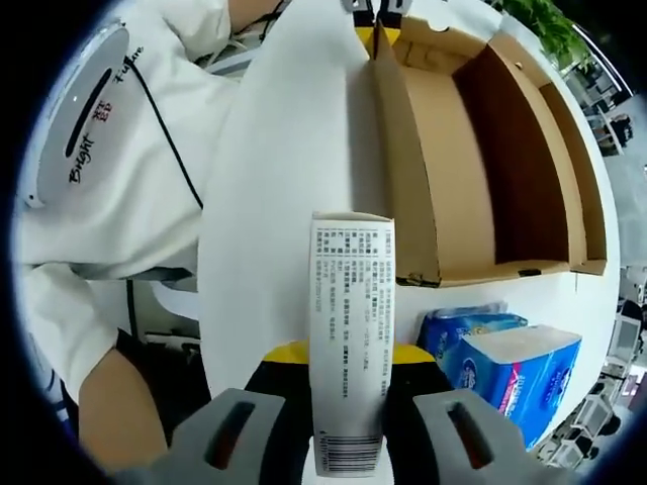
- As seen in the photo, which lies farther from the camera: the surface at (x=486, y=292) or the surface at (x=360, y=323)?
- the surface at (x=486, y=292)
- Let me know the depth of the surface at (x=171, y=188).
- 0.168m
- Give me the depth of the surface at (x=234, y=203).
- 0.186m
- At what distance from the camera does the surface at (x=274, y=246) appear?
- 0.184m
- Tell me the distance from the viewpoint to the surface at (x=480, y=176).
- 0.196m
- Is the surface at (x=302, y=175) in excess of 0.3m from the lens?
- no
